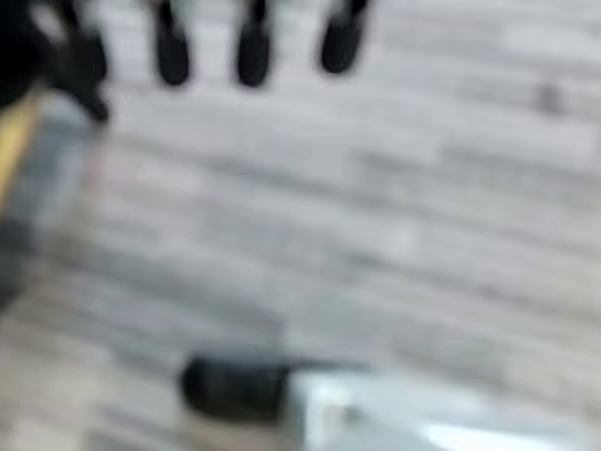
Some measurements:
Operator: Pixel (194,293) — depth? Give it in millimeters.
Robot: ~605 millimetres.
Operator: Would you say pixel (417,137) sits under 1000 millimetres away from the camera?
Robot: Yes.
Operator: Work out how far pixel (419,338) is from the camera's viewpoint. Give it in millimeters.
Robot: ~578 millimetres.
